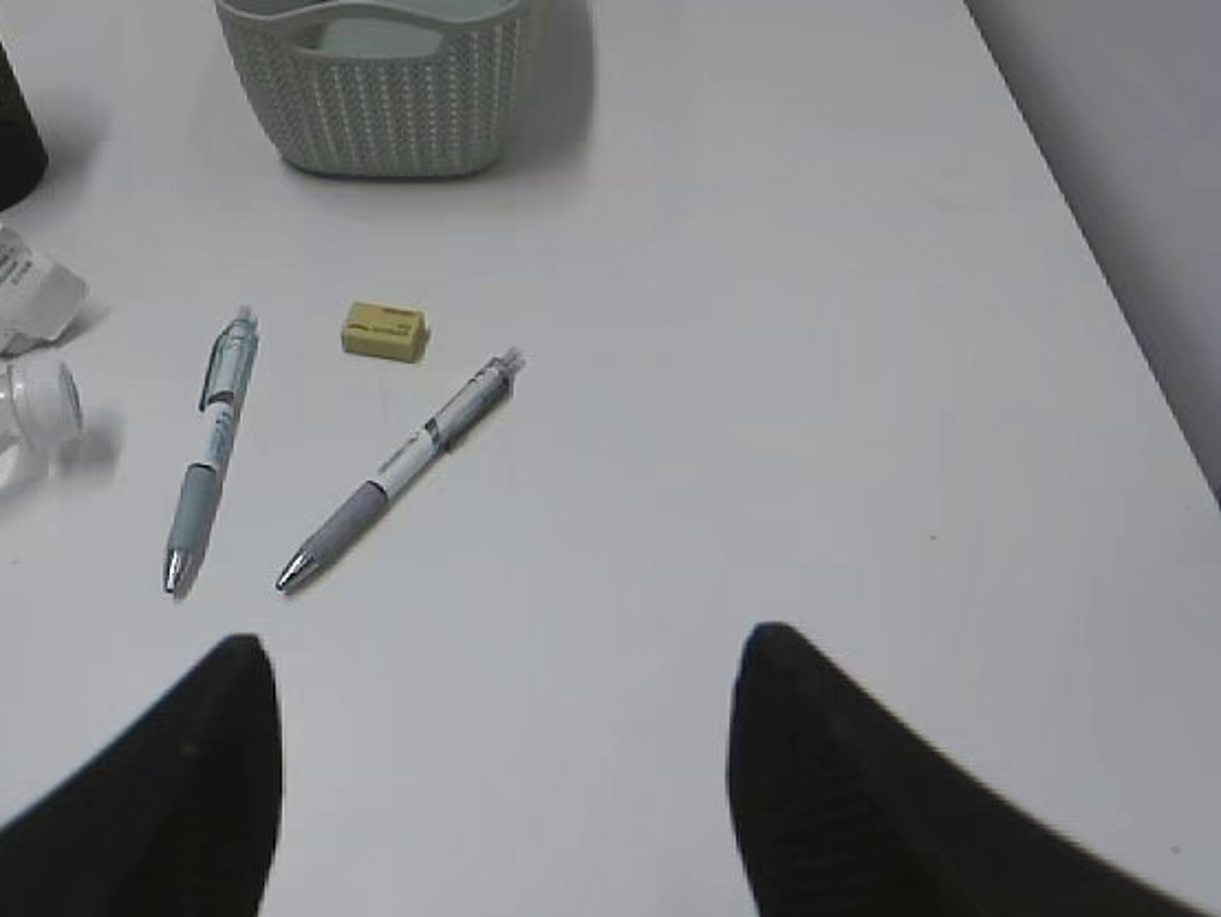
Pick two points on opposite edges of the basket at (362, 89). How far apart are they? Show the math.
True size ~ 13.0 cm
Opposite edges: (245, 89), (525, 89)
Apparent size = 525 - 245 = 280 px
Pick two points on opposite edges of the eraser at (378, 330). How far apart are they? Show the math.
True size ~ 3.5 cm
Opposite edges: (345, 325), (426, 339)
Apparent size = sqrt((426 - 345)**2 + (339 - 325)**2) = 82 px
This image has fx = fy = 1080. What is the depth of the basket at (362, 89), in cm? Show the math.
Depth = focal length * true size / apparent size = 1080 * 13.0 / 280 = 50.1 cm
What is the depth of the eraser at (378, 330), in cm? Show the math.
Depth = focal length * true size / apparent size = 1080 * 3.5 / 82 = 46.1 cm
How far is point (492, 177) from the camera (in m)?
0.542
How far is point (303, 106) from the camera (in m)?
0.502
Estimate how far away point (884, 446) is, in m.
0.432
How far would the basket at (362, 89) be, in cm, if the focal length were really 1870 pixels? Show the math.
Depth = focal length * true size / apparent size = 1870 * 13.0 / 280 = 86.8 cm
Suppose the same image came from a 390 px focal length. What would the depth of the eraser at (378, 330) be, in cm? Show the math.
Depth = focal length * true size / apparent size = 390 * 3.5 / 82 = 16.6 cm
